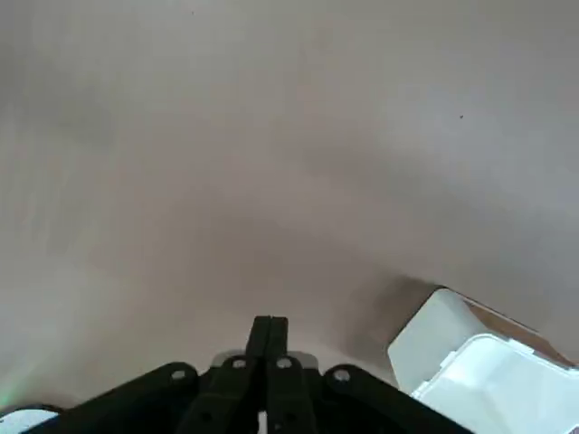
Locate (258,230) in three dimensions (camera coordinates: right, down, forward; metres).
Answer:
(-0.040, 0.010, 0.429)

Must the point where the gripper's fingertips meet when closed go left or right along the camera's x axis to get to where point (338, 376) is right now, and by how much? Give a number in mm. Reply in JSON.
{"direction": "right", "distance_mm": 22}

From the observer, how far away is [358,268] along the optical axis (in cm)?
45.6

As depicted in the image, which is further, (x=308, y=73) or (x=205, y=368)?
(x=205, y=368)

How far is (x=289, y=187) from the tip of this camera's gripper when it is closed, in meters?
0.27

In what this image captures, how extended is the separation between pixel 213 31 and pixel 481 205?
14.32 inches

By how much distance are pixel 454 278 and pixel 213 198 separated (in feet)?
1.09

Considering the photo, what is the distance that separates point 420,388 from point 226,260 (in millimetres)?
274

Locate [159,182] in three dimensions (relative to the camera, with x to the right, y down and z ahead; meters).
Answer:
(-0.150, -0.046, 0.401)

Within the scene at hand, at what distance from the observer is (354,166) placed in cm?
40.3

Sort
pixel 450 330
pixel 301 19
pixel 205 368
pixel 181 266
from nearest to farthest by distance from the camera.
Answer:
pixel 301 19
pixel 450 330
pixel 181 266
pixel 205 368

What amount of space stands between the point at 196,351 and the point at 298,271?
19.3 centimetres

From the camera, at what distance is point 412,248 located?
448 millimetres

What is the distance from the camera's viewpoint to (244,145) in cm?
38.9

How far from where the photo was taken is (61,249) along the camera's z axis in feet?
1.41

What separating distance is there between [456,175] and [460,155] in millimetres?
25

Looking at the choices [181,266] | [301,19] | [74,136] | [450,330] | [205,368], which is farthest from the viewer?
[205,368]

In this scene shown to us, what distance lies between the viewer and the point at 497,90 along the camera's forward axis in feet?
1.23

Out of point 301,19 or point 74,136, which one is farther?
point 74,136

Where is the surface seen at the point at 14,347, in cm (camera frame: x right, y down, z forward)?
(-38.5, 17.5, 48.4)

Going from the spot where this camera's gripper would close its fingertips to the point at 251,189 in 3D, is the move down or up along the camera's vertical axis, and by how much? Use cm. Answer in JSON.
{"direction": "up", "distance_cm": 8.9}

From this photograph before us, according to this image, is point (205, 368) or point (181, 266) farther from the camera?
point (205, 368)

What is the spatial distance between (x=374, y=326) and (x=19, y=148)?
48.6cm

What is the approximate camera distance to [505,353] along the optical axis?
1.676 ft

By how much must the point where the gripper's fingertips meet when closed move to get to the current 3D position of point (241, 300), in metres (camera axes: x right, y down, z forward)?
(-0.058, 0.054, 0.313)

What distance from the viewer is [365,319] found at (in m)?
0.49

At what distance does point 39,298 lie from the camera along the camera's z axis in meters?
0.46
